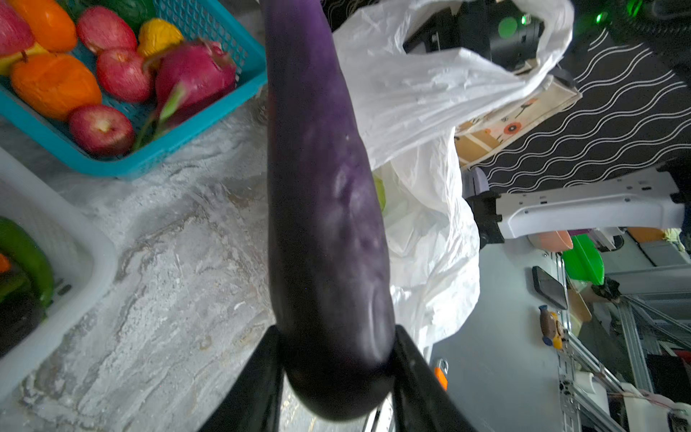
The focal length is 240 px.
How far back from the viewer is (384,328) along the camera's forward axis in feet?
0.251

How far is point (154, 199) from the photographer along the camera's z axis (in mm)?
313

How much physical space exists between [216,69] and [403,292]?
0.339m

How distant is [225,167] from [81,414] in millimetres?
285

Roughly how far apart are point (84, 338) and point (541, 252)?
41.73 inches

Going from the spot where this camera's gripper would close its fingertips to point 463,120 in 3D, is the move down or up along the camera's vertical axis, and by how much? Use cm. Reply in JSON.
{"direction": "up", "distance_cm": 10.5}

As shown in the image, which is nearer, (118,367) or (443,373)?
(118,367)

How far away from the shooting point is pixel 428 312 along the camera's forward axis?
219 mm

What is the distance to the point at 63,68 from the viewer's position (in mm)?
262

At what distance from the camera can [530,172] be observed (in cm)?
65.8

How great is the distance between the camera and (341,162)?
0.085 metres

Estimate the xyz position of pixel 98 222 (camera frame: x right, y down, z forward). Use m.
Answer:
(-0.278, 0.022, 0.278)

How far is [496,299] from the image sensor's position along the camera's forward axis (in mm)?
588

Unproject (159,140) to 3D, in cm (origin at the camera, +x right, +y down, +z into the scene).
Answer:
(-18.0, -5.7, 24.2)

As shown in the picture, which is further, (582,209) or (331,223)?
(582,209)

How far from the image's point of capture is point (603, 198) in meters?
0.335

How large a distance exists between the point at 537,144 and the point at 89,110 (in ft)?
2.768

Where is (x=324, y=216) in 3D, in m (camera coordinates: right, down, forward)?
(-0.005, 0.004, 0.079)

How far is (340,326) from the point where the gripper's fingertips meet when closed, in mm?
28

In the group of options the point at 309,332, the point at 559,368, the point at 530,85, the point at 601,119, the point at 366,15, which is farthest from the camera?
the point at 559,368

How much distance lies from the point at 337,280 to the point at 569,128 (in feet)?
2.414

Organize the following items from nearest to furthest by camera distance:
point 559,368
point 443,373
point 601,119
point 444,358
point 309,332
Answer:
point 309,332 < point 443,373 < point 444,358 < point 601,119 < point 559,368

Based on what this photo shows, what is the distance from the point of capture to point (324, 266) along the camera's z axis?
0.075m

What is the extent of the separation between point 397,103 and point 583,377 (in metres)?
0.915

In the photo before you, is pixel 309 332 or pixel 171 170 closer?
pixel 309 332

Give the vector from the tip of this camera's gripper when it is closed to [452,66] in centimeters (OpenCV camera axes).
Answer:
(7.8, -13.8, 7.1)

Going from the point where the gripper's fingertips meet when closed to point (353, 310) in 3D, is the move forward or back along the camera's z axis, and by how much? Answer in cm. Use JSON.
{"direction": "back", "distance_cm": 2.1}
